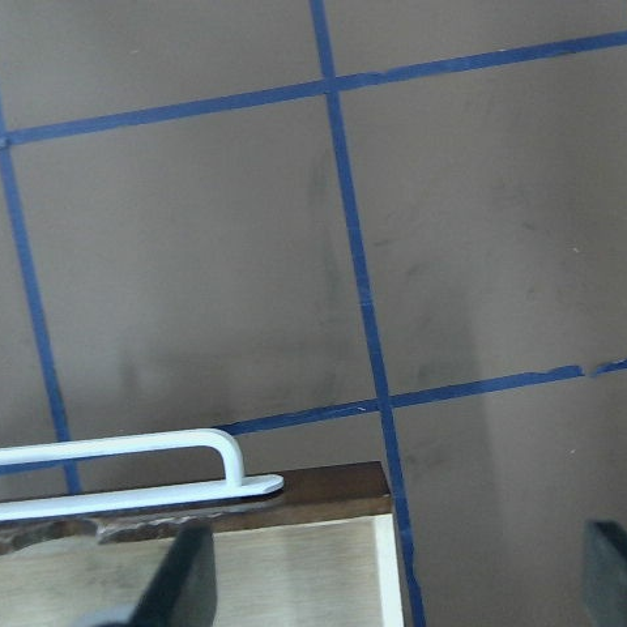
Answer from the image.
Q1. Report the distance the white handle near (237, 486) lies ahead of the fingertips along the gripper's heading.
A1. 149 mm

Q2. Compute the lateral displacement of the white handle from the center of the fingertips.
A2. left 70 mm

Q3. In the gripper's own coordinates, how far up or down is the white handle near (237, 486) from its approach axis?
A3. down 45 mm

